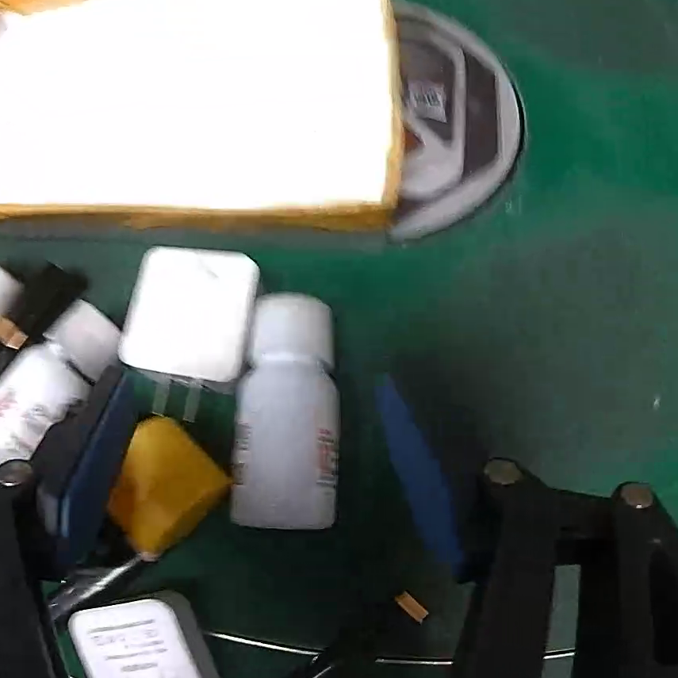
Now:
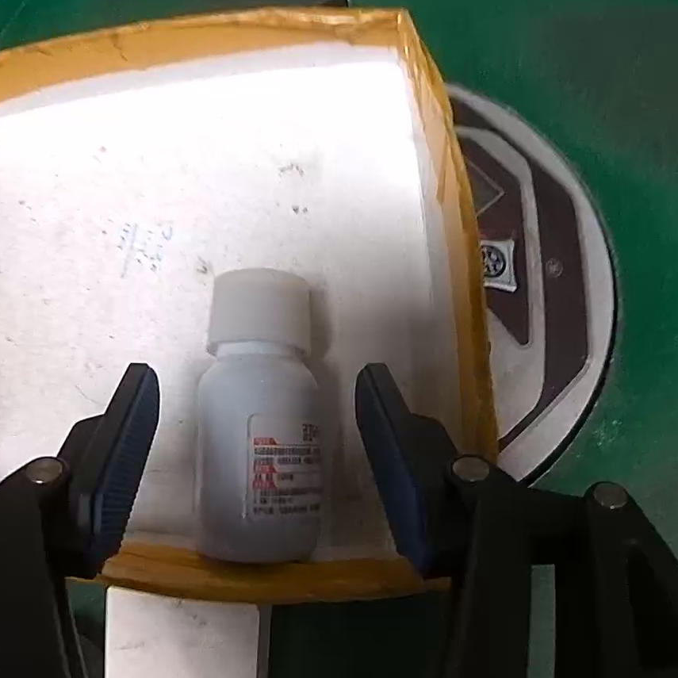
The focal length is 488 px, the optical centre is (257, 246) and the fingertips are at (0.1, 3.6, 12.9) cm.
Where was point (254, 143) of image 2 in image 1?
[268, 24]
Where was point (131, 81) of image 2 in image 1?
out of view
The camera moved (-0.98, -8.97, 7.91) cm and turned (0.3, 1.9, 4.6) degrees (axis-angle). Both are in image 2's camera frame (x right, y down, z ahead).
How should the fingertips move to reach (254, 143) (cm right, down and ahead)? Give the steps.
Match in image 1: (268, 24)
Lens distortion: too large to triangulate
Estimated depth ≈ 18.7 cm
Right of the camera = (x - centre x) * depth / focal length = (254 - 257) * 18.7 / 488 = -0.1 cm
Down from the camera = (y - centre y) * depth / focal length = (143 - 246) * 18.7 / 488 = -3.9 cm
Offset = (right, down, depth) - fingertips = (-0.1, -3.9, 18.7) - (0.1, 3.6, 12.9) = (-0.2, -7.5, 5.8) cm
If I closed now, would that point be between the fingertips? no
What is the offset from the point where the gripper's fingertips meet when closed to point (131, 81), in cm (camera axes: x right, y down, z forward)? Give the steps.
Match in image 1: out of view, so can't triangulate
Estimated depth ≈ 20.3 cm
Right of the camera ≈ -5.6 cm
Down from the camera ≈ -7.4 cm
Offset = (right, down, depth) - fingertips = (-5.6, -7.4, 20.3) - (0.1, 3.6, 12.9) = (-5.7, -11.0, 7.4) cm
If I closed now, would that point be between the fingertips? no
